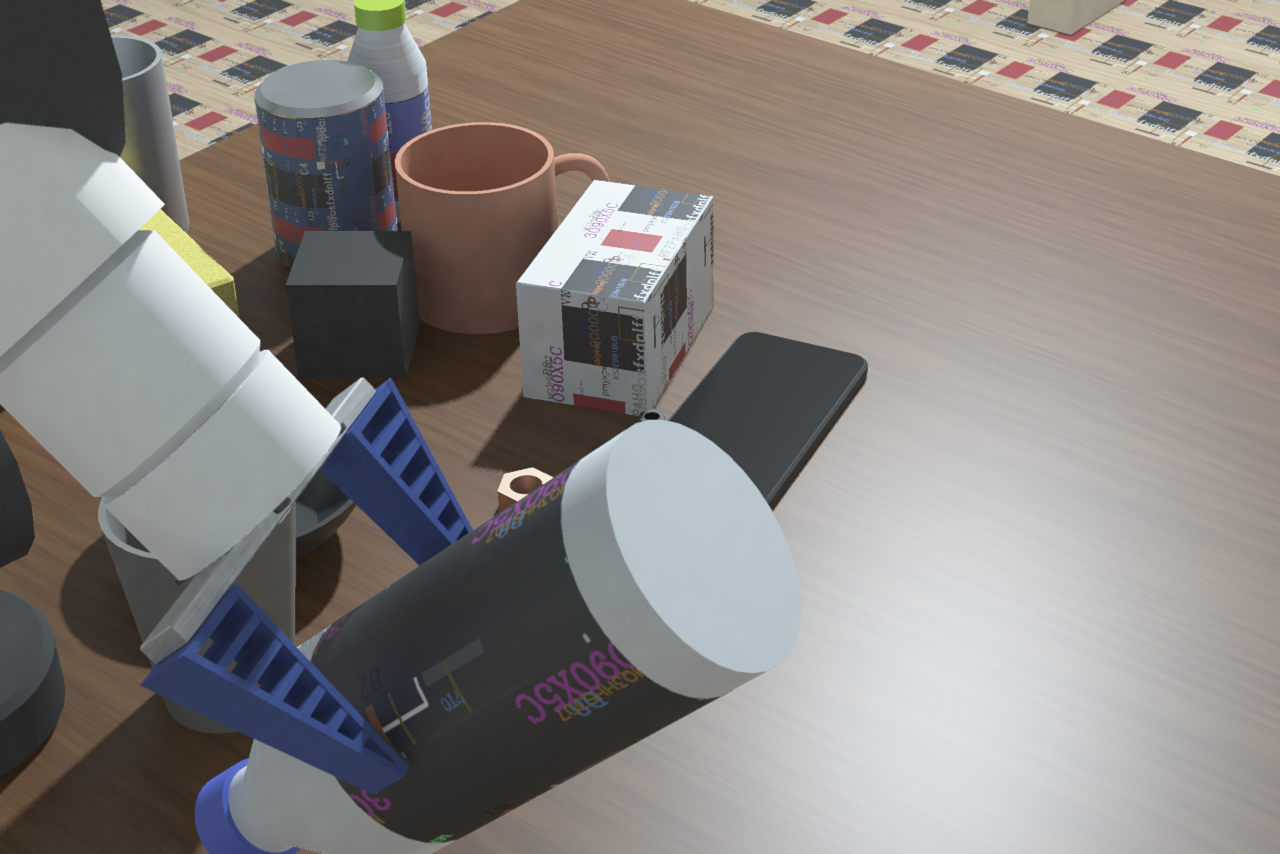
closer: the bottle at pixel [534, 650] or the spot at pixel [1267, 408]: The bottle at pixel [534, 650]
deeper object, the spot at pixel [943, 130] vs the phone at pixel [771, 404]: The spot at pixel [943, 130]
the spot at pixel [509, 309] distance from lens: 1195 mm
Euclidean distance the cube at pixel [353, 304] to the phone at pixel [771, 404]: 230 mm
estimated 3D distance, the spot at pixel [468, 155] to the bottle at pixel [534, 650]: 774 mm
